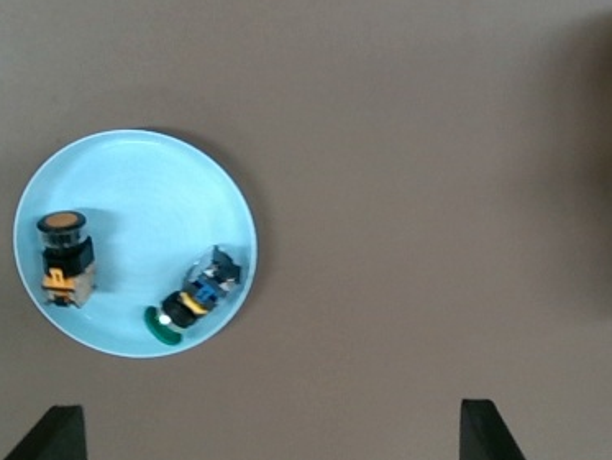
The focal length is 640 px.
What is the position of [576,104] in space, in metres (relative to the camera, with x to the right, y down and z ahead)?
(0.212, -0.098, 0.486)

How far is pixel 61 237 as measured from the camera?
0.467 metres

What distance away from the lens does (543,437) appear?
577 millimetres

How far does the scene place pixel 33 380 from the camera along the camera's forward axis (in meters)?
0.549

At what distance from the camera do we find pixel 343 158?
1.627ft

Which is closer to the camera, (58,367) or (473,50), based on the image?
(473,50)

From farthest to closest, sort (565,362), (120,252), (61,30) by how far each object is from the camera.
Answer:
(565,362) > (120,252) > (61,30)

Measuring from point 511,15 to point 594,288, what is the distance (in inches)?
9.37

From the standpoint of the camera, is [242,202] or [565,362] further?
[565,362]

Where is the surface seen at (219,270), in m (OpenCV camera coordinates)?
(-0.066, 0.030, 0.488)

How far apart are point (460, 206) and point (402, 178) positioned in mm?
53

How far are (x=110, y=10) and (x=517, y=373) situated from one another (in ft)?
1.458

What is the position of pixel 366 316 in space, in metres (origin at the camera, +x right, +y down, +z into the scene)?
(0.051, 0.071, 0.537)

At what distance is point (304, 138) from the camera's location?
491 millimetres

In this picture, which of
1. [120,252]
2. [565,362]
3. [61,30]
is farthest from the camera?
[565,362]

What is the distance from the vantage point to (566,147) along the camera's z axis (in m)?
0.497

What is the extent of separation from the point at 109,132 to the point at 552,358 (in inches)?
16.15

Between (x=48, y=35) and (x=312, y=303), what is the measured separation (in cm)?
29.2

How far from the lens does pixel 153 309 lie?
0.515m

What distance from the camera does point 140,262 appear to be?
0.516 metres

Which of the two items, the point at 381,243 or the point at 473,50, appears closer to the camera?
the point at 473,50

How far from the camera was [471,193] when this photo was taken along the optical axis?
507 mm

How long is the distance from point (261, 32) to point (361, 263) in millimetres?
200
